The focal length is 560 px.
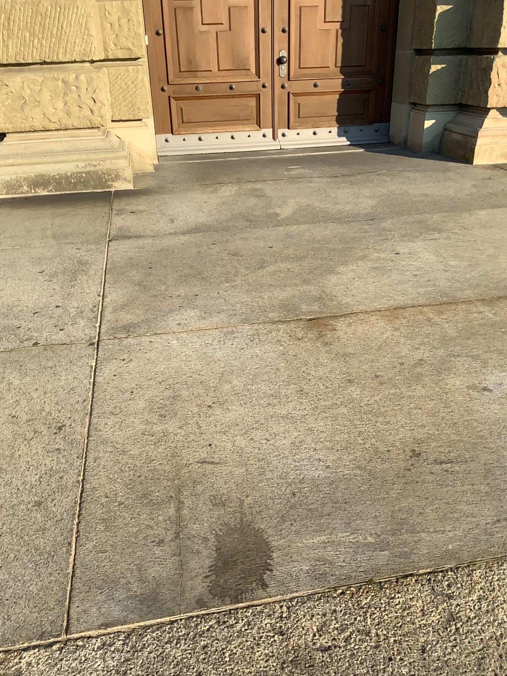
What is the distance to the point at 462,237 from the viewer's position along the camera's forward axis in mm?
3494

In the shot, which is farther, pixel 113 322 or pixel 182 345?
pixel 113 322

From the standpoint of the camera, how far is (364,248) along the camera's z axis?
11.0ft

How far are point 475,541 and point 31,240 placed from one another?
318cm

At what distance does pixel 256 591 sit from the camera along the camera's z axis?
4.22 feet

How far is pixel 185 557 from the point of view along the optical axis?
1380mm

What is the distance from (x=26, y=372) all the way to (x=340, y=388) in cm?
121

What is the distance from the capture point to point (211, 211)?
4.08 m

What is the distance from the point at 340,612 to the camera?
1.24m

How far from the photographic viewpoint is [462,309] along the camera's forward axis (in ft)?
8.51

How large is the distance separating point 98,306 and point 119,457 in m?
1.16

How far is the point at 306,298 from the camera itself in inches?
108

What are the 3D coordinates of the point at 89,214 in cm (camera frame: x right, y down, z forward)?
(-119, -85, 411)

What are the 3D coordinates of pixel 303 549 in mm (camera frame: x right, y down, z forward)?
(127, 543, 1392)

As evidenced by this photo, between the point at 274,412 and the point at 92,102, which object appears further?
the point at 92,102

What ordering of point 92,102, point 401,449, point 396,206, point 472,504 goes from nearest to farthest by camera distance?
point 472,504 → point 401,449 → point 396,206 → point 92,102

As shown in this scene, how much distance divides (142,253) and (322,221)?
129 centimetres

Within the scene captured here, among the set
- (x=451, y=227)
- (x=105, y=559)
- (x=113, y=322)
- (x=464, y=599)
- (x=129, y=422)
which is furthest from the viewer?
(x=451, y=227)

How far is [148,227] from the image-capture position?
3.77m

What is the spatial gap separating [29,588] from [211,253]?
2.28 meters

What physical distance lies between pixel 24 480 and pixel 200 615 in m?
0.72

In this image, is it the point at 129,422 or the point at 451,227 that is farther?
the point at 451,227

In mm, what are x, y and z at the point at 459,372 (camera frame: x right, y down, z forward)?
(774, 156, 2096)
